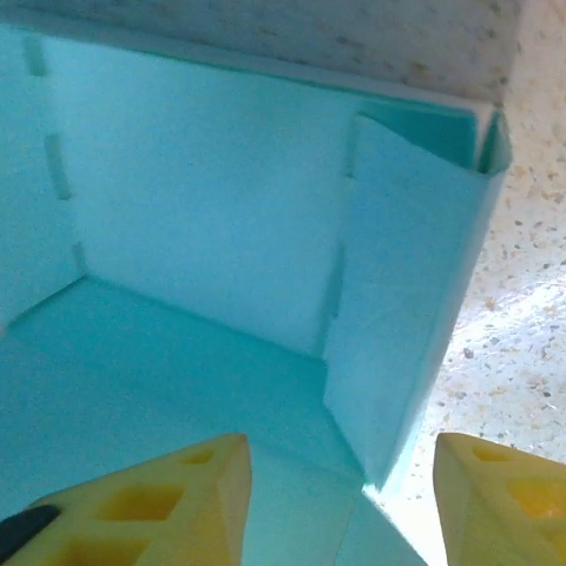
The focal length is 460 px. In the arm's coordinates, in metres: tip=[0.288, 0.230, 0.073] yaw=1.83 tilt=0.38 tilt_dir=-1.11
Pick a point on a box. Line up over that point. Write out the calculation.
Box: pixel (214, 242)
Where the gripper would land: (385, 365)
Error right in the picture ≈ -0.073 m
Error up in the picture ≈ 0.009 m
Picture right, in the arm's axes = (cos(yaw), sin(yaw)) = (cos(1.83), sin(1.83)) = (-0.256, 0.967)
Picture up, in the arm's axes = (-sin(yaw), cos(yaw)) = (-0.967, -0.256)
Move = error right × picture right + error up × picture up = -0.073 × (-0.256, 0.967) + 0.009 × (-0.967, -0.256) = (0.010, -0.073) m
Goal = tip + move = (0.288, 0.230) + (0.010, -0.073) = (0.298, 0.157) m
Distance to move = √(0.010² + (-0.073)²) = 0.074 m
Lined up before moving (within 0.02 m)? 0.074 ≥ 0.02, so no
